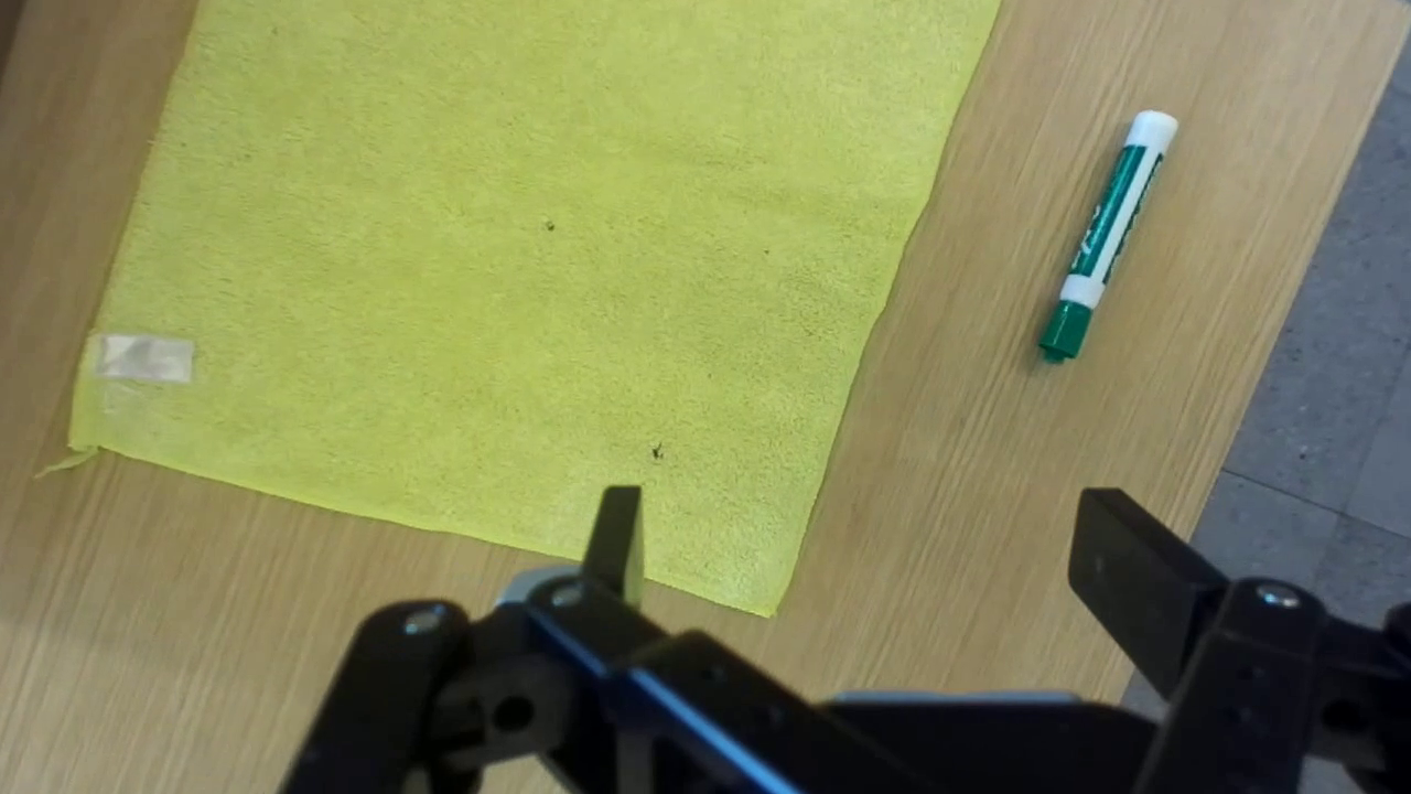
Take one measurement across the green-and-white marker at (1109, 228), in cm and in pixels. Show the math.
Real span ≈ 12.0 cm
Edges: (1051, 362), (1160, 112)
Span in the image = √((1160 − 1051)² + (362 − 112)²) = 273 px
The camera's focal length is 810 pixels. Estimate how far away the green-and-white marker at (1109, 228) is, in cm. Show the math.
Distance = focal length × real span ÷ span in the image = 810 × 12.0 ÷ 273 = 35.6 cm
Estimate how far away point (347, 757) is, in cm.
8.4
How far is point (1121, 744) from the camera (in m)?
0.089
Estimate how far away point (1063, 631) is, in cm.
39.5
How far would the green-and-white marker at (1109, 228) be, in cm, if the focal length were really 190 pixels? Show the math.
Distance = focal length × real span ÷ span in the image = 190 × 12.0 ÷ 273 = 8.4 cm
